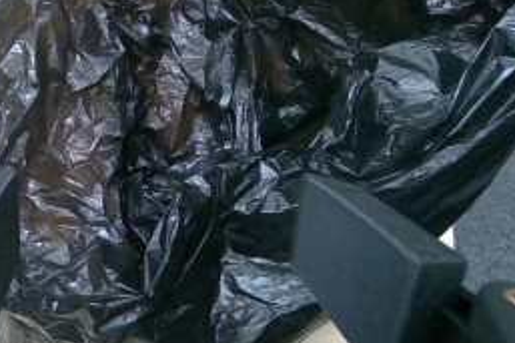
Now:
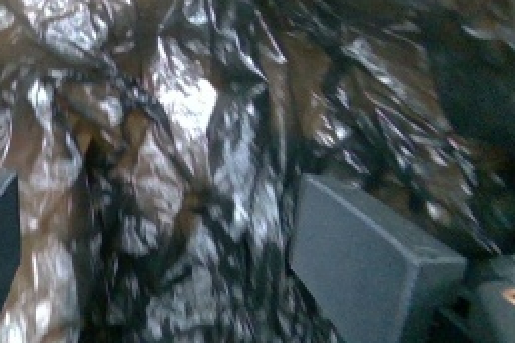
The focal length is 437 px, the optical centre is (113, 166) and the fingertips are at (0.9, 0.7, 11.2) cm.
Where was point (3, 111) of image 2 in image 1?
[78, 19]
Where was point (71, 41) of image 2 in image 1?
out of view
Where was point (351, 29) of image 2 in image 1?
[295, 3]
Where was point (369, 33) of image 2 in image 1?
[306, 4]
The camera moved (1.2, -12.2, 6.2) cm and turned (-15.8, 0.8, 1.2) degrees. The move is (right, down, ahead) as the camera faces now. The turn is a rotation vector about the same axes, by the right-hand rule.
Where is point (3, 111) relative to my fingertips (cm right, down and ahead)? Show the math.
Match in image 1: (78, 19)
Lens distortion: small
Without the rotation = (78, 19) rotated by (15.8, -0.8, -1.2) degrees = (61, -132)
Disparity in y = -132 - 111 = -243 px
Pixels from centre = -132 - 166 = -298 px
Depth = (focal length · move down - pixels from centre · move ahead) / disparity = (437 · (-12.2) - (-298) · 6.2) / (-243) = (-5331.4 - (-1847.6)) / (-243) = -3483.8 / (-243) = 14.3 cm
Right of the camera = (x - centre x) · depth / focal length = (3 - 113) · 14.3 / 437 = -3.6 cm
Down from the camera = (y - centre y) · depth / focal length = (111 - 166) · 14.3 / 437 = -1.8 cm
Offset = (right, down, depth) - fingertips = (-3.6, -1.8, 14.3) - (0.9, 0.7, 11.2) = (-4.5, -2.5, 3.1) cm
If I closed now, would that point be between the fingertips? no
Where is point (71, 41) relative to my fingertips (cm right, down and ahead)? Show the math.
Match in image 1: out of view, so can't triangulate
Depth by eye ≈ 15.4 cm
Right of the camera = (x - centre x) · depth / focal length = (71 - 113) · 15.4 / 437 = -1.5 cm
Down from the camera = (y - centre y) · depth / focal length = (41 - 166) · 15.4 / 437 = -4.4 cm
Offset = (right, down, depth) - fingertips = (-1.5, -4.4, 15.4) - (0.9, 0.7, 11.2) = (-2.4, -5.1, 4.2) cm
If I closed now, would that point be between the fingertips? no
